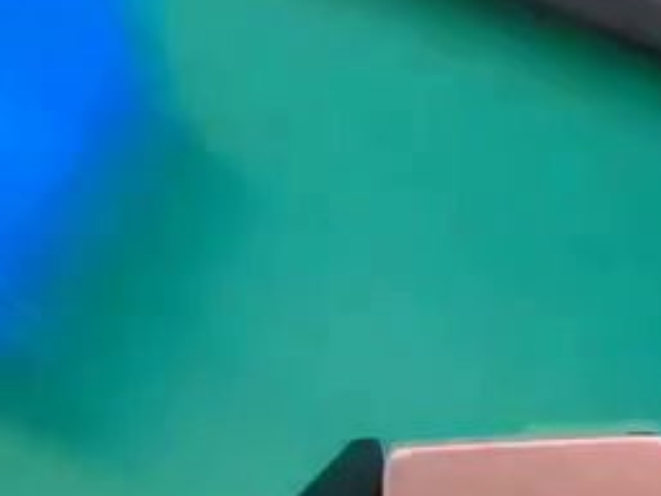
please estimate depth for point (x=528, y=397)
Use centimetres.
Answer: around 19.7 centimetres
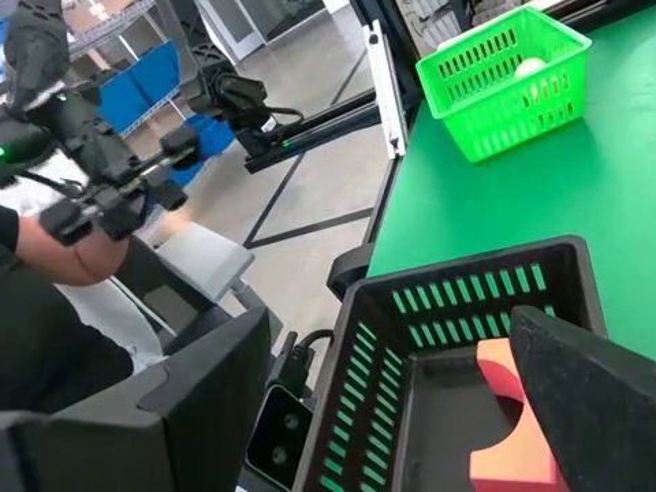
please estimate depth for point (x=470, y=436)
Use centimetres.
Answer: around 19.9 centimetres
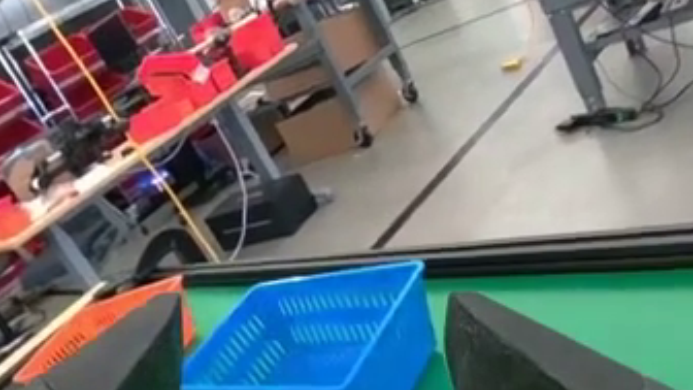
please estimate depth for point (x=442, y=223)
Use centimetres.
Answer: around 268.7 centimetres
